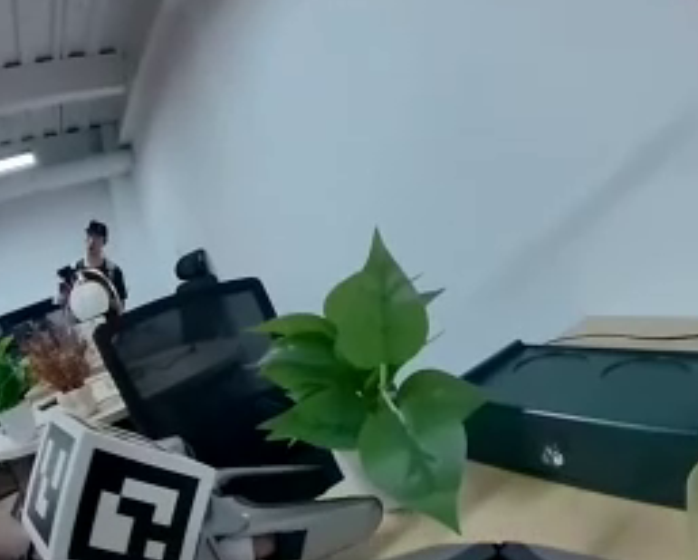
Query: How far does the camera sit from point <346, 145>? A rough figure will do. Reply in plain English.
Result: Point <346, 145> sits about 1258mm away.
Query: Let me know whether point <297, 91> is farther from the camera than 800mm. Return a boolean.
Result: True
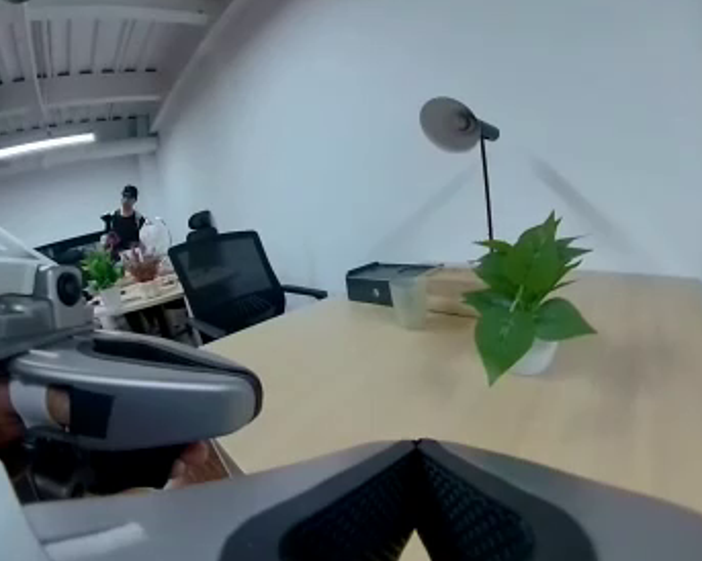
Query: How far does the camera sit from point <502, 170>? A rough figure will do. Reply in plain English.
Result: Point <502, 170> sits about 919mm away.
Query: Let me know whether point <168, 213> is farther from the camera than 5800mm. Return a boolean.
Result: False
